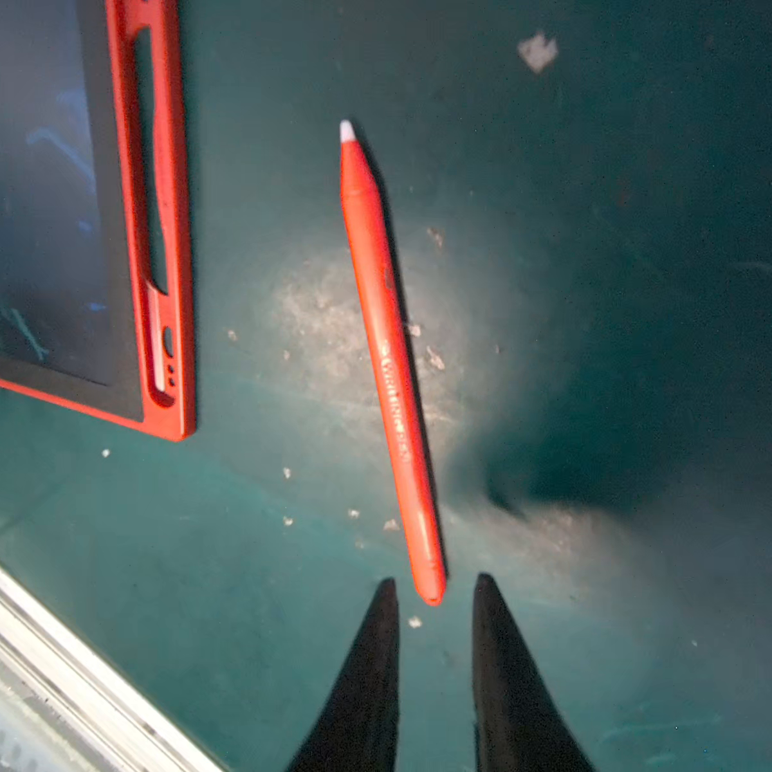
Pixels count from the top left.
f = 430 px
> Estimate how much forward motion is left before the fingertips draw level with the red stylus @ 359,191. (Unit: metres)
0.038
> left or right to line up w/ the red stylus @ 359,191?
left
